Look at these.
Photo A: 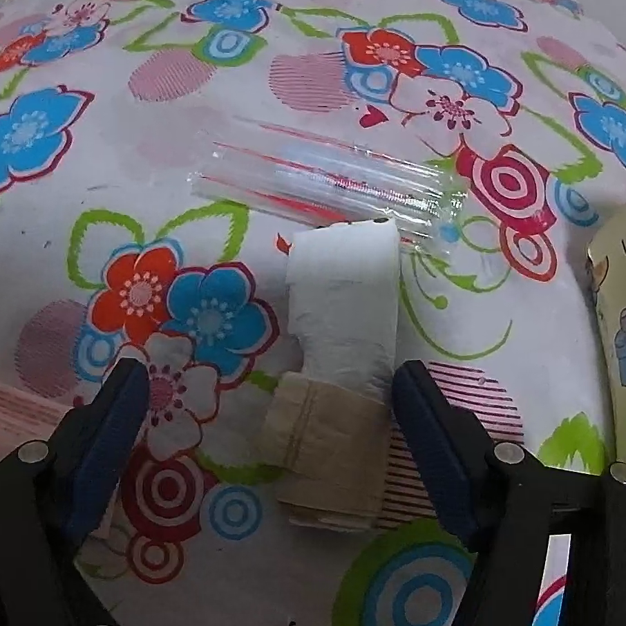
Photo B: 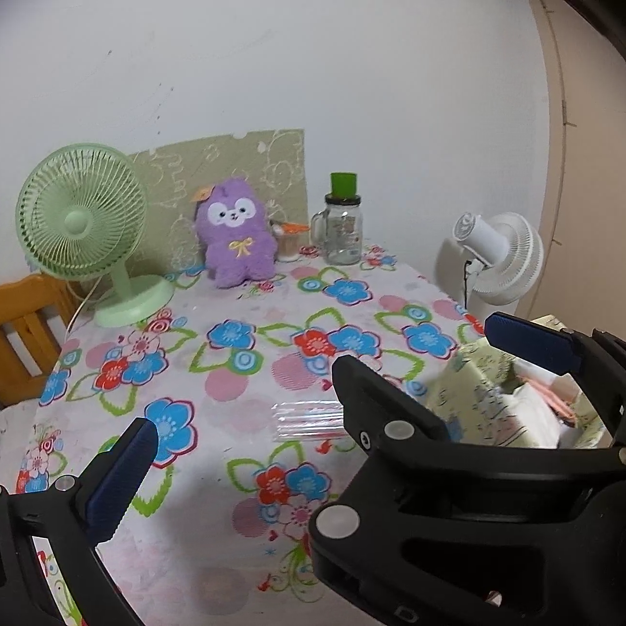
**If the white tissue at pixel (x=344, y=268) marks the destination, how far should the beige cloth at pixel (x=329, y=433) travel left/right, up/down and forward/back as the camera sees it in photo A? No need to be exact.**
Right by 1 cm, then up by 4 cm, then forward by 2 cm

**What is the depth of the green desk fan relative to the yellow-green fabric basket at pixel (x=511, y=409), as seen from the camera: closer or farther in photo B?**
Farther

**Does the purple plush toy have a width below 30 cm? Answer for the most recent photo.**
Yes

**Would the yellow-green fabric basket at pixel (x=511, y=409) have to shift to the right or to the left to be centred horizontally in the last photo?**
Left

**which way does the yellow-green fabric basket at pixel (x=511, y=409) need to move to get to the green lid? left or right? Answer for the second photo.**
Left

